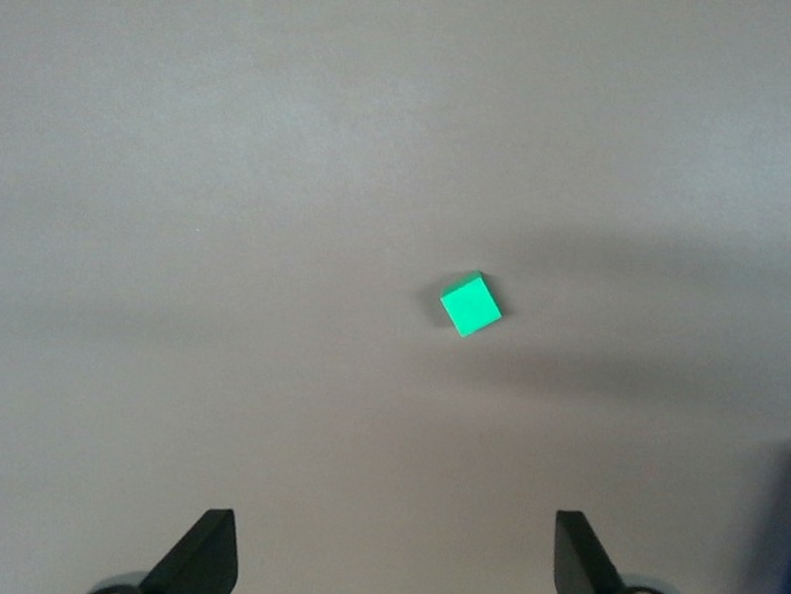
The camera is separated from the green cube at 468,303 by forty centimetres.
For the fingers to line up with the green cube at 468,303, the hand should shift four centimetres right.
